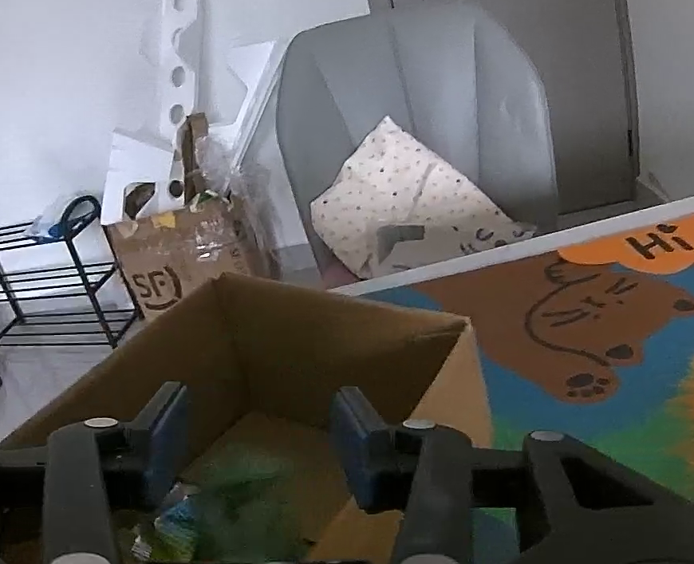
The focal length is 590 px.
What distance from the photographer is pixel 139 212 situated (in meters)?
1.78

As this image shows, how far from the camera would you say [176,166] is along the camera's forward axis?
65.93 inches

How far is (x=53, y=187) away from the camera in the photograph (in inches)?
75.74

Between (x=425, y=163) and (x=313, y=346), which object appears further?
(x=425, y=163)

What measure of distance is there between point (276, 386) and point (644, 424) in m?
0.22

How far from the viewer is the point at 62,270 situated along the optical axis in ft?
6.52

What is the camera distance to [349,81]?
3.363 feet

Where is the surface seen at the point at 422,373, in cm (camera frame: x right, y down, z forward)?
(3.6, 4.3, 27.9)

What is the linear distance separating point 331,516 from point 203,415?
99mm

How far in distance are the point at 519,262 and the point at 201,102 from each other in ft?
4.93

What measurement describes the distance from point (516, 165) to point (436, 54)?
243 millimetres

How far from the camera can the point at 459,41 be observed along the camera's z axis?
3.278ft

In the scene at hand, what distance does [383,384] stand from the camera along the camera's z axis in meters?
0.30

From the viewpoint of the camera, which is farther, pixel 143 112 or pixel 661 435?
pixel 143 112

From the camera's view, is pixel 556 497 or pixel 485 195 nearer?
pixel 556 497

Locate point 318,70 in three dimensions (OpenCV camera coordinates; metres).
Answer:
(-0.044, -0.374, 1.013)

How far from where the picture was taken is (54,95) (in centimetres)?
176.7

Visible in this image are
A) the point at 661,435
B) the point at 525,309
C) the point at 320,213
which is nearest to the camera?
the point at 661,435

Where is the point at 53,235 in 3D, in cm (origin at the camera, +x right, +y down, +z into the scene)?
(-88.6, -13.7, 165.5)

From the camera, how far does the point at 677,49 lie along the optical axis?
1510 mm

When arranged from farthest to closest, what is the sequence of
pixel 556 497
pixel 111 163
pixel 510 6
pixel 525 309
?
pixel 510 6 → pixel 111 163 → pixel 525 309 → pixel 556 497

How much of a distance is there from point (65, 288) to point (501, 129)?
66.37 inches

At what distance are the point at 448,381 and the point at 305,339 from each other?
0.340 ft
